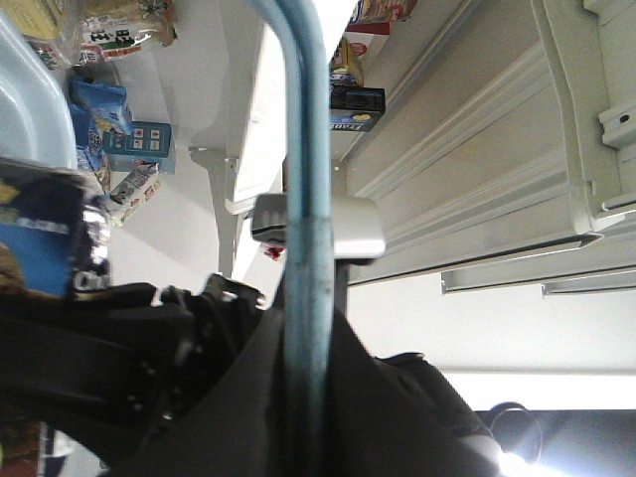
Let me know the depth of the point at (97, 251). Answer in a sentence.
I'd say 18.3 centimetres.

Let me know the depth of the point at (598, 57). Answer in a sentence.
I'd say 43.6 centimetres.

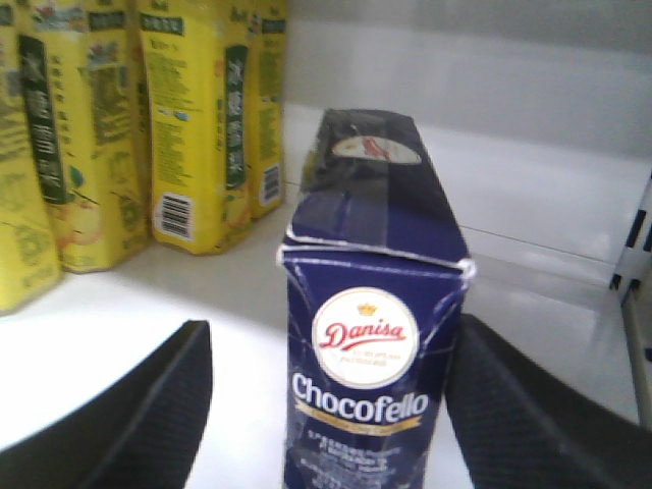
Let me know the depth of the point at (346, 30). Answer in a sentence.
I'd say 37.4 centimetres.

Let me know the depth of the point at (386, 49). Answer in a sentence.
I'd say 36.8 centimetres.

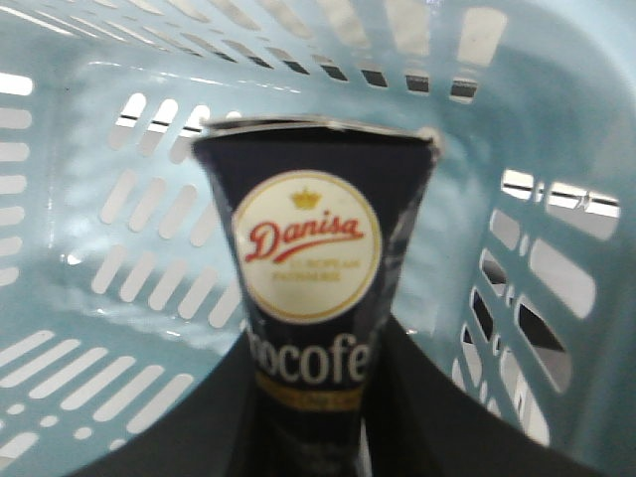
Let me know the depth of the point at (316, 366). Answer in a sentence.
I'd say 7.3 centimetres.

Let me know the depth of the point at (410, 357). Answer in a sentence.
I'd say 8.7 centimetres.

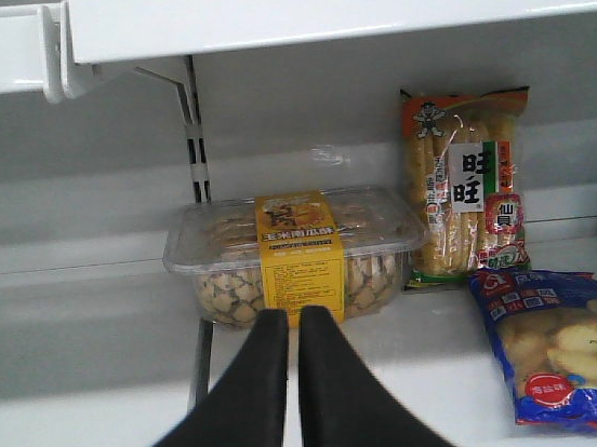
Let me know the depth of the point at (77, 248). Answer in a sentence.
I'd say 60.7 centimetres.

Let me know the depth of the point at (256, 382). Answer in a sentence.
I'd say 8.4 centimetres.

